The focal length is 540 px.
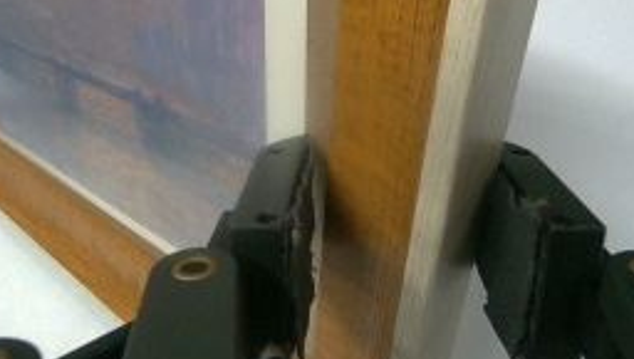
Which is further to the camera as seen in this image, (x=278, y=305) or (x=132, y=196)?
(x=132, y=196)

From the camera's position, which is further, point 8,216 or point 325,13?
point 8,216

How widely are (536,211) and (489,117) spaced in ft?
0.051

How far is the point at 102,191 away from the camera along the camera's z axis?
19.5cm

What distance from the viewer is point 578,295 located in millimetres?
72

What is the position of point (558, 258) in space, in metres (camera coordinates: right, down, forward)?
(0.032, 0.010, 0.070)

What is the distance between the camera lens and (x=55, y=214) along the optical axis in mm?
206

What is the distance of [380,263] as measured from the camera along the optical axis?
89mm

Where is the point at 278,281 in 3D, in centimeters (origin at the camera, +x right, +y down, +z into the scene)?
(-0.5, 1.3, 7.2)

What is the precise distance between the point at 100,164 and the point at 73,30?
0.150ft

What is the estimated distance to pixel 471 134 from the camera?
0.252 feet

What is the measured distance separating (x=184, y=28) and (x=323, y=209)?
0.199 ft

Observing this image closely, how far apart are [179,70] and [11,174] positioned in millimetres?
129

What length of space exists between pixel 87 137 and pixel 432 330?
14.7 centimetres

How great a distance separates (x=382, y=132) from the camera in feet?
0.267

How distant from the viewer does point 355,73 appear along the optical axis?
0.269 feet

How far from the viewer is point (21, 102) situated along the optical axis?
212 millimetres

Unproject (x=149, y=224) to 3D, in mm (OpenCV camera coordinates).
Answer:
(-55, 15, 181)

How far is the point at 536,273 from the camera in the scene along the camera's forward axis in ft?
0.238

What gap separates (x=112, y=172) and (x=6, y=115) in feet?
0.238

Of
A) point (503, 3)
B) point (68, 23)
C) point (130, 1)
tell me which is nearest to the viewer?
point (503, 3)

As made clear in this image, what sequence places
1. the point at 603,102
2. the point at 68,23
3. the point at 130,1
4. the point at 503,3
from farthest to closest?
1. the point at 603,102
2. the point at 68,23
3. the point at 130,1
4. the point at 503,3

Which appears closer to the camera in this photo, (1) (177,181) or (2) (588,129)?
(1) (177,181)
